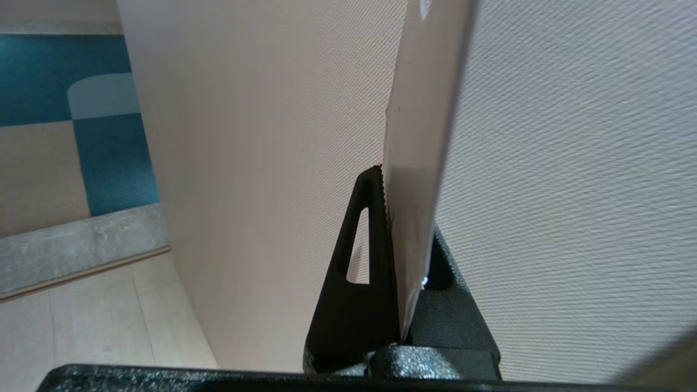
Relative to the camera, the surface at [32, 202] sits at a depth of 46.4 in.
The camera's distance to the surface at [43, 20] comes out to 84.0 in.
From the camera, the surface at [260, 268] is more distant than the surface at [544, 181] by 10.0 in.
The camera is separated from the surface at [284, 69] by 8.1 in.
